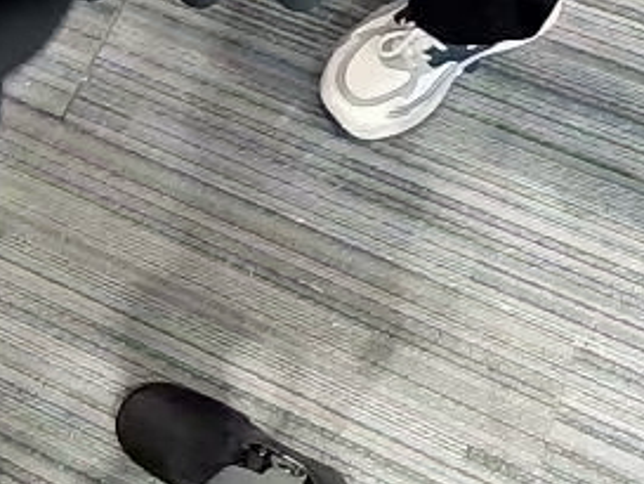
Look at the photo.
> What is the depth value of the surface at (588,211), in metres?
Maybe 0.691 metres.
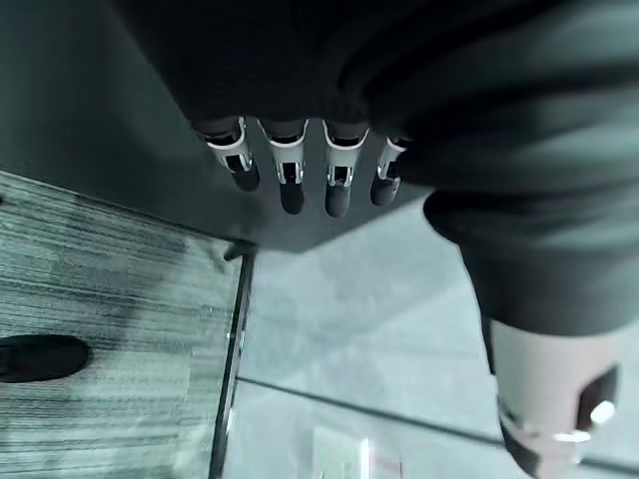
> What is the depth value of the surface at (27,383), in metres?
Maybe 0.506 metres.
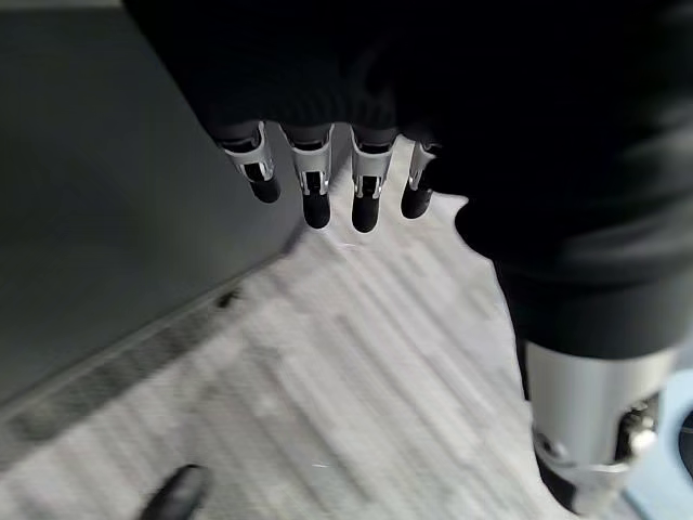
> What is the depth value of the surface at (108,101), in metres?
Maybe 0.157 metres.
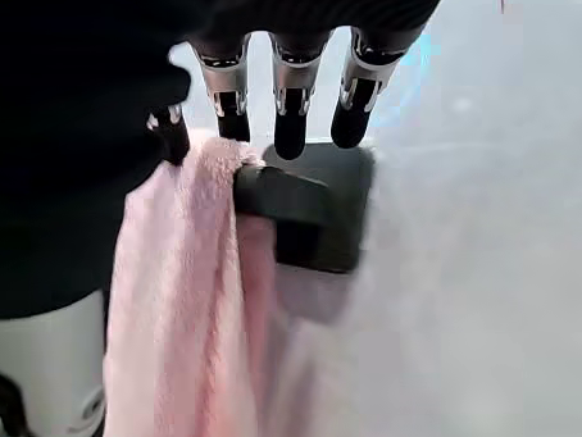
> What is the depth value of the surface at (114,415), in metres?
Maybe 0.197 metres.
